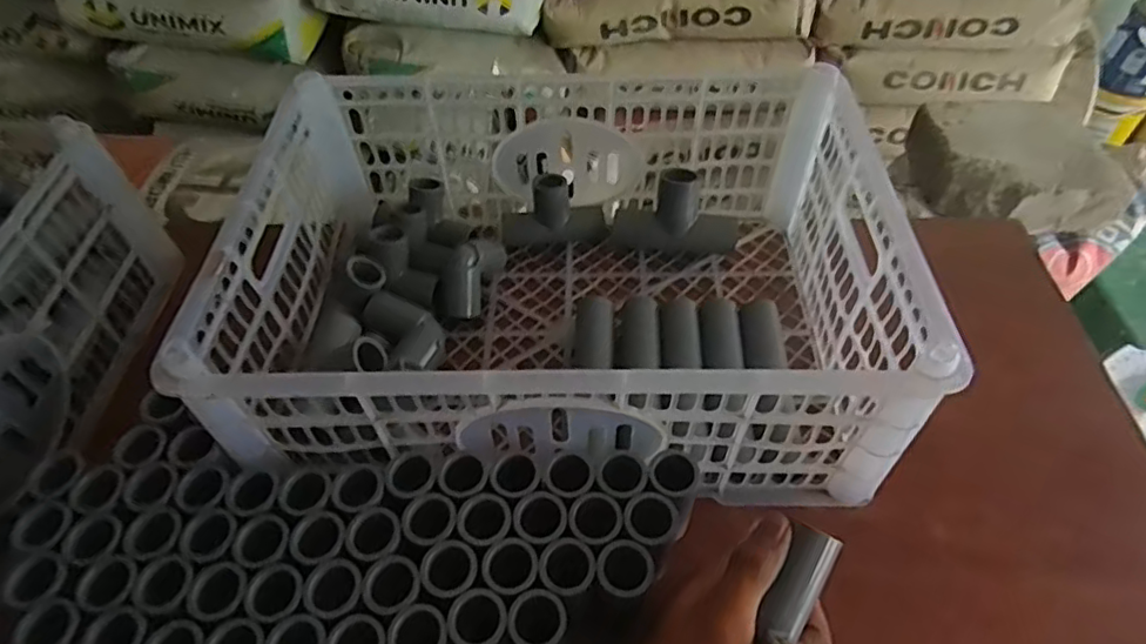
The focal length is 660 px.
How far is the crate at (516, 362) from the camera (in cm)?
45.5
